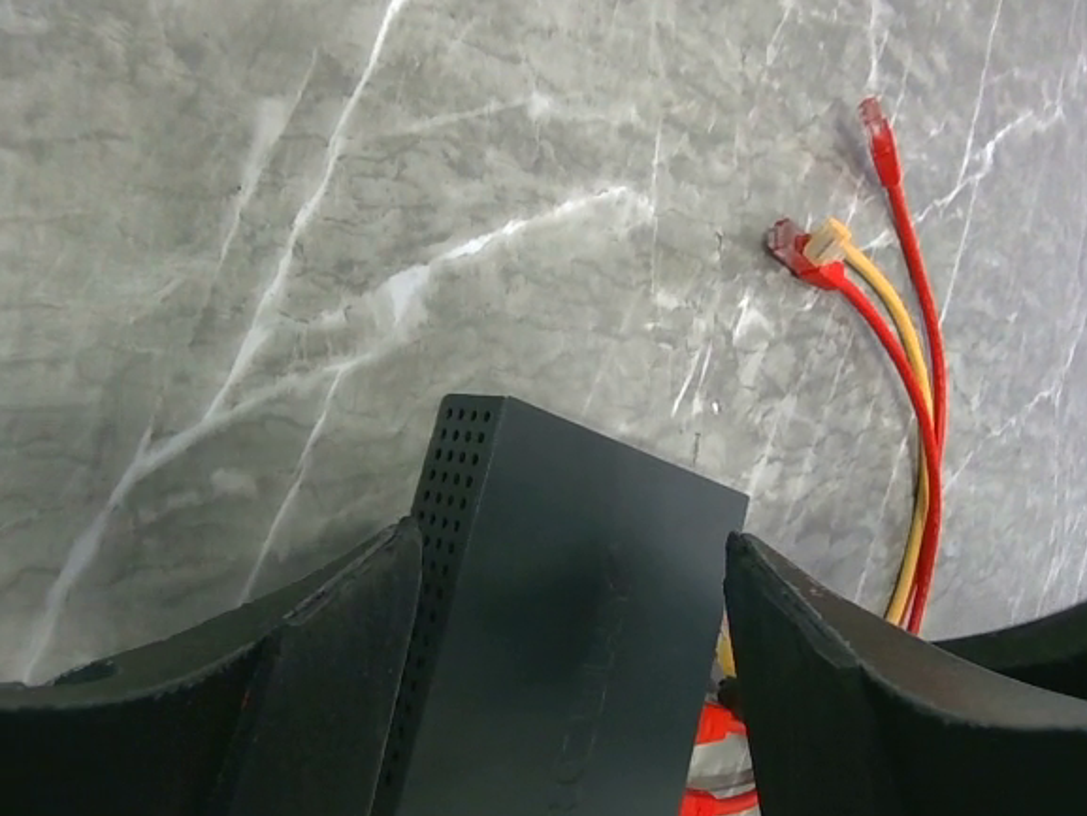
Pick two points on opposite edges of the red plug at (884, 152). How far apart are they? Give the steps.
Real span ≈ 3.9 cm
Edge pixels: (870, 98), (893, 187)
Span in pixels = √((893 - 870)² + (187 - 98)²) = 92 px
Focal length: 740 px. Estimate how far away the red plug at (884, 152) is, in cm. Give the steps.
Distance from the camera = focal length × real span / span in pixels = 740 × 3.9 / 92 = 31.4 cm
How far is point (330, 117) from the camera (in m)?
0.155
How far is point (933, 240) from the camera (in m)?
0.368
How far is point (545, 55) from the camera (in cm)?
19.3
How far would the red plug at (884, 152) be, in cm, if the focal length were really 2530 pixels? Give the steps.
Distance from the camera = focal length × real span / span in pixels = 2530 × 3.9 / 92 = 107.2 cm
